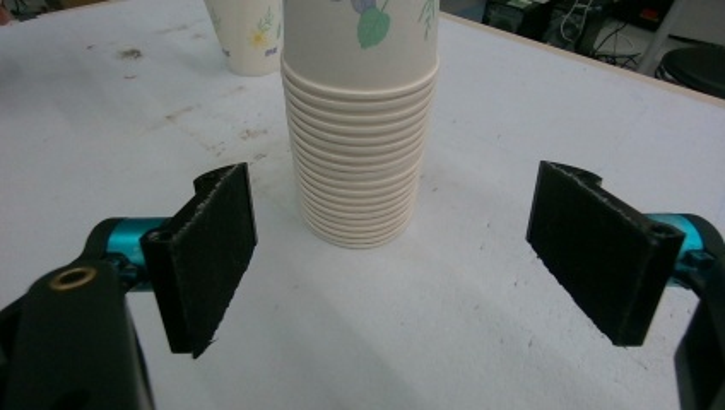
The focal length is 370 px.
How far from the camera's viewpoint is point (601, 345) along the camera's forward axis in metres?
0.18

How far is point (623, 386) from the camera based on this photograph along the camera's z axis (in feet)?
0.54

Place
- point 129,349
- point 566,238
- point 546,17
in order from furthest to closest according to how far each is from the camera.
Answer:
point 546,17 → point 566,238 → point 129,349

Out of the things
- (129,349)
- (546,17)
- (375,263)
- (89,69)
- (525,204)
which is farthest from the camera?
(546,17)

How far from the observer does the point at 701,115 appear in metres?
0.33

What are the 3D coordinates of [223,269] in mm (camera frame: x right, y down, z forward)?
(-34, 16, 92)

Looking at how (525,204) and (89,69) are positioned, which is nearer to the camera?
(525,204)

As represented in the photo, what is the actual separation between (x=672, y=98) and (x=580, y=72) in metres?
0.08

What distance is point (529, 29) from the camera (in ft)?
4.91

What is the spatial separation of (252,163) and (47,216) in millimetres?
126

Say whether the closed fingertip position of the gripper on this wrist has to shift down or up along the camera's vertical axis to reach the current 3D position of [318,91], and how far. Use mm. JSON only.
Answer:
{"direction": "up", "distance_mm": 51}

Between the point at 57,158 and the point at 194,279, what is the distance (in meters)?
0.26

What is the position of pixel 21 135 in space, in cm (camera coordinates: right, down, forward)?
(-25.8, -5.2, 28.0)

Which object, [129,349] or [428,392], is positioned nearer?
[129,349]

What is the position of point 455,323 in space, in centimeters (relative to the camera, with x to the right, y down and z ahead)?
(4.6, 5.9, 18.3)

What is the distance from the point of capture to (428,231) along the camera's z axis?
8.82 inches

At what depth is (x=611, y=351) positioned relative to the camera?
0.17 metres

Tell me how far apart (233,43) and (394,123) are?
244 millimetres

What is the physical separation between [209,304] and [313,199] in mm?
115

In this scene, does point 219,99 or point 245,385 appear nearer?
point 245,385

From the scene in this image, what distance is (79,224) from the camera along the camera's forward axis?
8.66 inches

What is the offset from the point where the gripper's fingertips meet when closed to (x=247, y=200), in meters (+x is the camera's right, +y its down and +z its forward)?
(-0.044, -0.008, 0.003)

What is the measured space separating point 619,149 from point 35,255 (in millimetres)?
397

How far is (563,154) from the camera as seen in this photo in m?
0.28

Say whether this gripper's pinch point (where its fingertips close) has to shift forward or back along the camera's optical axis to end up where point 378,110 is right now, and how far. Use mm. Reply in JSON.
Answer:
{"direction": "forward", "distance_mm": 38}

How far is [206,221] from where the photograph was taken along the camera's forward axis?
84mm

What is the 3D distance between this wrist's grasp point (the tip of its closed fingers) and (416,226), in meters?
0.12
